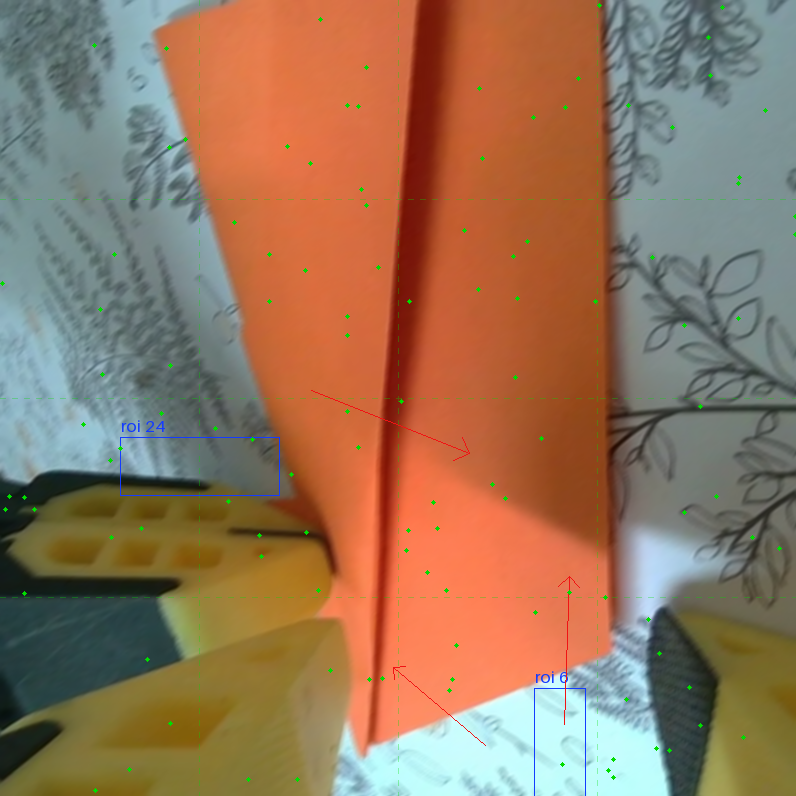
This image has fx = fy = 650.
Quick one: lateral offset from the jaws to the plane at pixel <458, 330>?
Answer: 0.007 metres to the left
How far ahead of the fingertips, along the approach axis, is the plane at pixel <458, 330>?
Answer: Approximately 0.023 metres
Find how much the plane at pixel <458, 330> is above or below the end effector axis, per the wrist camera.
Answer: 0.039 metres up
